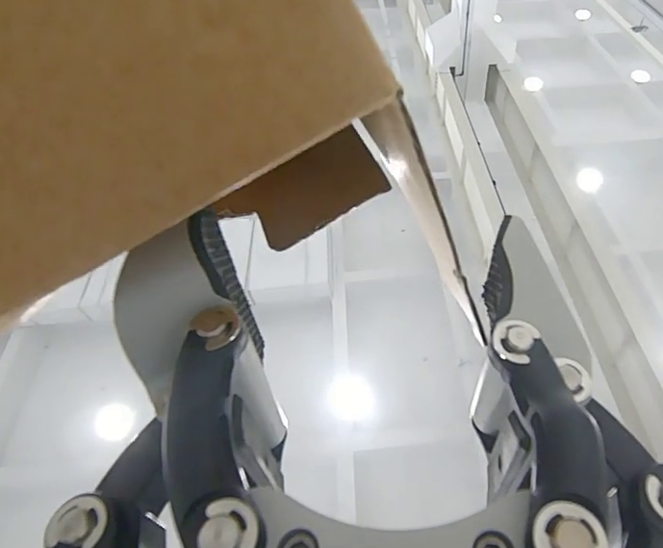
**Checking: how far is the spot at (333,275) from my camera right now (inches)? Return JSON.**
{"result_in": 197.3}

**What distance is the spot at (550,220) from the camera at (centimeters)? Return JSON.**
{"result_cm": 448.6}

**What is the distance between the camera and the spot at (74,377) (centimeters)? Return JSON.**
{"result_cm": 508.1}

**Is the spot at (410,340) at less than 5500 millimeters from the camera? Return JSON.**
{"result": true}

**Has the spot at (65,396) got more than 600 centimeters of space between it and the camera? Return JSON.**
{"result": false}

